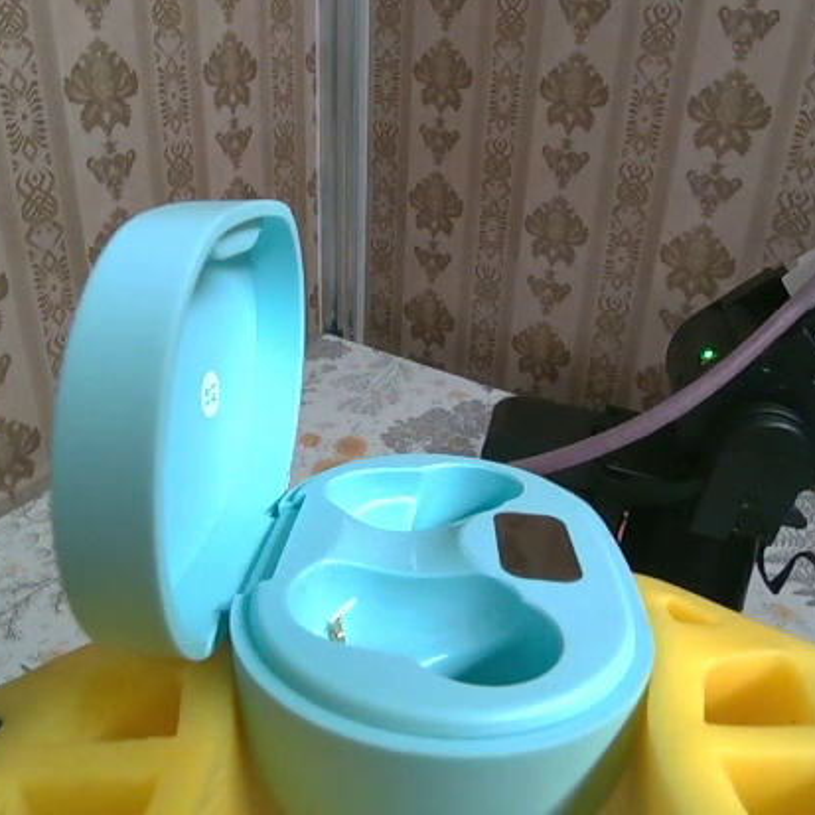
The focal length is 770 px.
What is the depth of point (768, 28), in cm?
61.4
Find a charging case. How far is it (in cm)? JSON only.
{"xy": [431, 618], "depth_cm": 7.8}
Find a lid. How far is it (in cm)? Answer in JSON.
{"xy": [216, 306], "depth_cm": 9.2}
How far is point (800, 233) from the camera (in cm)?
65.4
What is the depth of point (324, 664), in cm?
6.4
